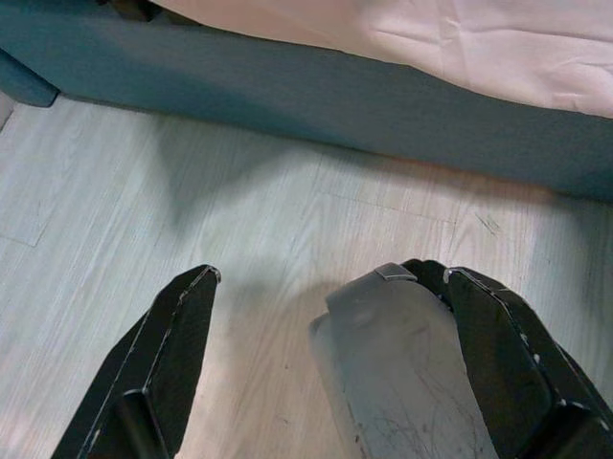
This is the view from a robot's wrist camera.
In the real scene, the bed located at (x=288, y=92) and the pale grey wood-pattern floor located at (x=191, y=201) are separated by 9.0 inches, point to point.
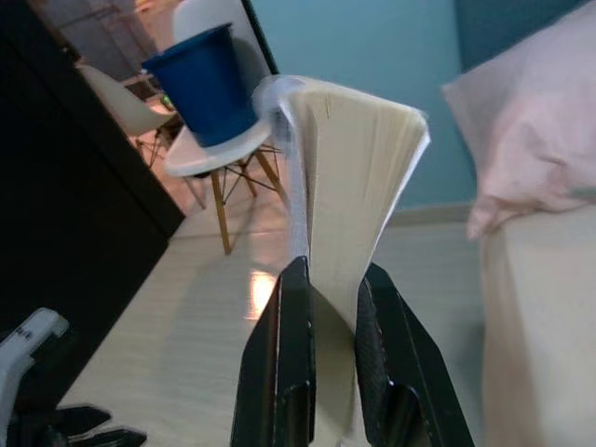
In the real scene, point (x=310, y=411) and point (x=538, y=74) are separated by 21.6 inches, point to point.
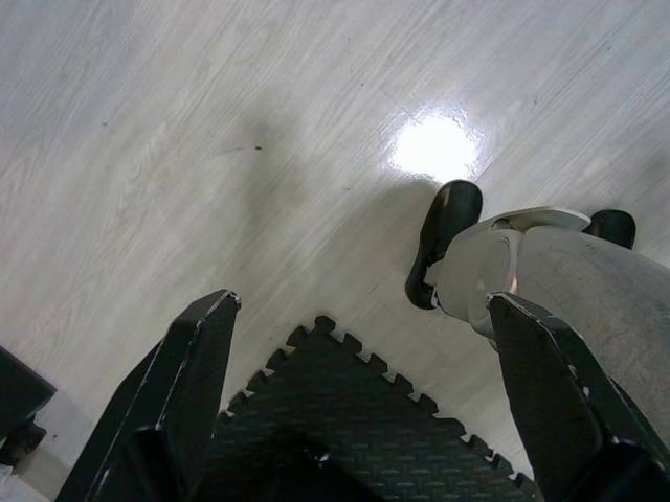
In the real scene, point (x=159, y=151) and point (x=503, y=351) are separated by 24.6 inches, point to point.
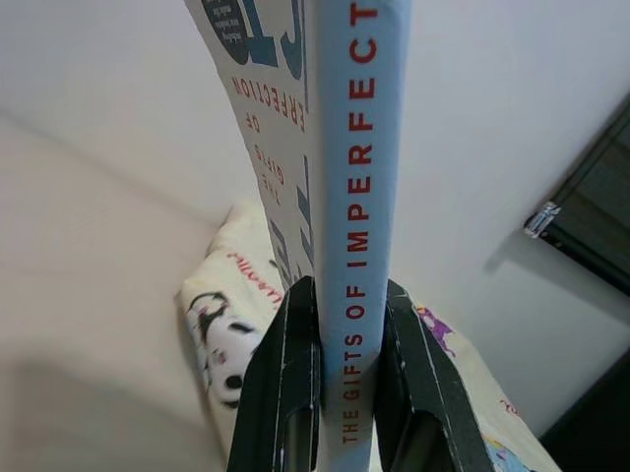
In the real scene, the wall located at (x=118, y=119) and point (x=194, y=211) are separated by 9.4 inches, point to point.
